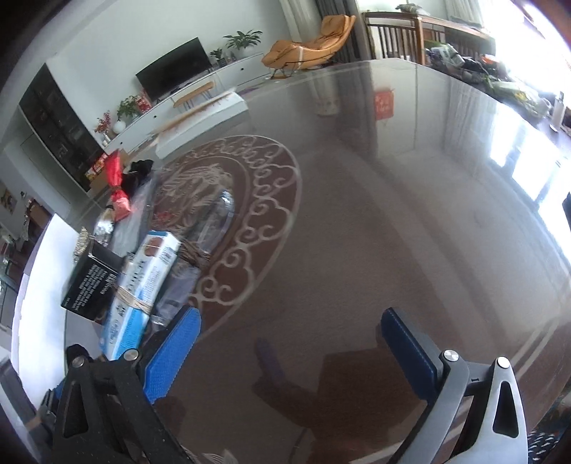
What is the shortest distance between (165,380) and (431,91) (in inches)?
20.12

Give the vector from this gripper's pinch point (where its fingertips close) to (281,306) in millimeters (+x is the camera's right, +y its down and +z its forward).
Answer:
(-6, 7, 22)

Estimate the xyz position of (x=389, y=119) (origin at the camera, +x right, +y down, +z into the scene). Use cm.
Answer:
(13.6, -16.9, 23.9)

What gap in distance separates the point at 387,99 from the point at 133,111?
3.125 meters

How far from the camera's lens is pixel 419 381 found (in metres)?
0.064

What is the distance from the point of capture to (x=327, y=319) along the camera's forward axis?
0.137 meters

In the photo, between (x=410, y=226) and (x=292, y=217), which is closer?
(x=410, y=226)

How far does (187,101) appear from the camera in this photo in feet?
6.686

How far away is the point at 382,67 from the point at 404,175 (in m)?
0.450

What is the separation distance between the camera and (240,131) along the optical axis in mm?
323

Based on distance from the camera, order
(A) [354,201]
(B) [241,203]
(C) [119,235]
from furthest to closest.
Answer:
1. (C) [119,235]
2. (B) [241,203]
3. (A) [354,201]

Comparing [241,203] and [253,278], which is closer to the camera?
[253,278]

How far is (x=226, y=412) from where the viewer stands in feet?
0.385

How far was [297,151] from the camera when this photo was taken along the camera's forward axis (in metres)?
0.243

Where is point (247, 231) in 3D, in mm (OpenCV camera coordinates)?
(-38, -12, 197)

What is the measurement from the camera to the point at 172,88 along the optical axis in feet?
6.456

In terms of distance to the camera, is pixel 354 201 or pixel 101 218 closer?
pixel 354 201

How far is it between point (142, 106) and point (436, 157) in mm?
3110

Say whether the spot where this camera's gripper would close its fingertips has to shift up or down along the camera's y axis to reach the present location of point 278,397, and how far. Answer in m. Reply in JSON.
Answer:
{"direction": "down", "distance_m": 0.062}

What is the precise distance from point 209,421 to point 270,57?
2.316 metres

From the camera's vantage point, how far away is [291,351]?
132 millimetres

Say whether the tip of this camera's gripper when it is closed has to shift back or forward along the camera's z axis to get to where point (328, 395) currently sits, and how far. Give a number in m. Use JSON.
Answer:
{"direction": "back", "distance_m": 0.018}

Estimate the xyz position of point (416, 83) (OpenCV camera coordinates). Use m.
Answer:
(0.258, -0.327, 0.299)

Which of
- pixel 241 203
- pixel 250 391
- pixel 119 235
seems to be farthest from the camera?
pixel 119 235

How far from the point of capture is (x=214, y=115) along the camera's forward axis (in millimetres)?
363

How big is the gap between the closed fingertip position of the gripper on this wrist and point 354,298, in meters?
0.044

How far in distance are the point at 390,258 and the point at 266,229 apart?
0.347ft
